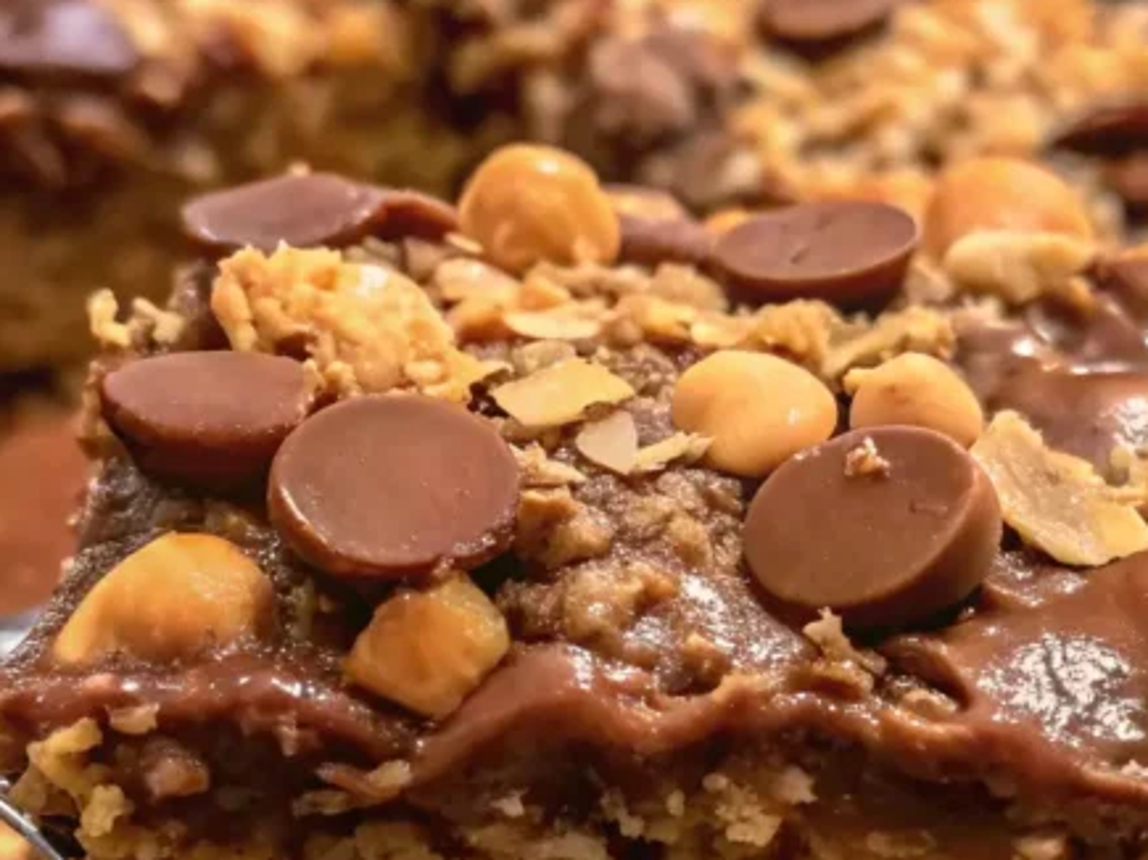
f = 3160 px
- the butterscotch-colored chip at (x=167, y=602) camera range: 14 cm.
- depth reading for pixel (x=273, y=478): 14 cm.
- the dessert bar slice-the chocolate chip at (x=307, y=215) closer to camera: The dessert bar slice.
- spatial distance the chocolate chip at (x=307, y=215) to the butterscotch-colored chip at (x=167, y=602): 3 cm.
